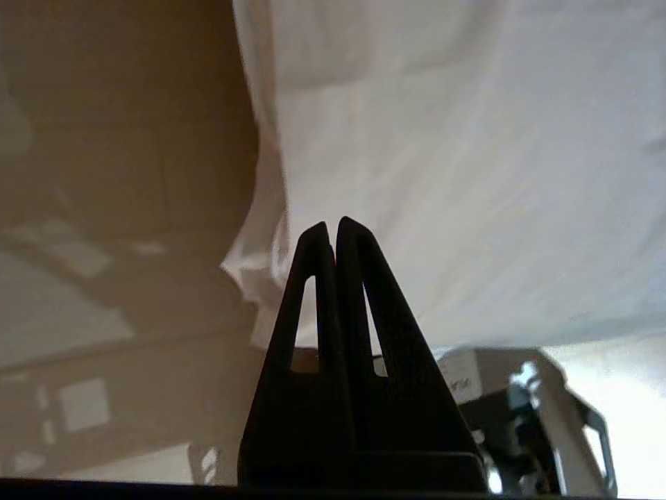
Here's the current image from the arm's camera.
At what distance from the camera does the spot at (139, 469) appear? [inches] It's roughly 30.8in from the lens.
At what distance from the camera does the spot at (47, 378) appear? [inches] It's roughly 28.1in from the lens.
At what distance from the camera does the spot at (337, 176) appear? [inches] It's roughly 10.3in from the lens.
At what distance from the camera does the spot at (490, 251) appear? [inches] It's roughly 12.4in from the lens.
